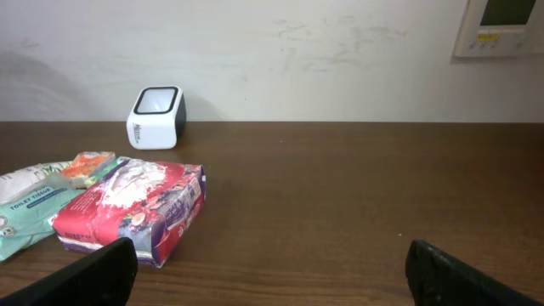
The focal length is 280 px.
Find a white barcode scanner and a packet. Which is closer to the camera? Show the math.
White barcode scanner: pixel (157, 117), depth: about 50.2 cm
Packet: pixel (142, 202), depth: about 29.6 cm
Depths: 29.6 < 50.2
Closer: packet
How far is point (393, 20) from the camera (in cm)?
52.0
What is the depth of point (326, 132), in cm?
57.8
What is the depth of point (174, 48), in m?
0.568
